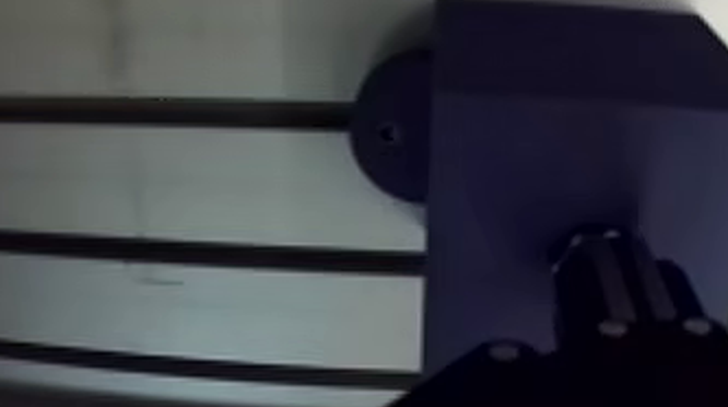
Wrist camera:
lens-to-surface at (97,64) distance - 24.0 centimeters
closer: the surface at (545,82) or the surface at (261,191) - The surface at (545,82)
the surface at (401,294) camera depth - 27.3 centimeters
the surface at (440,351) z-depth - 19.2 centimeters
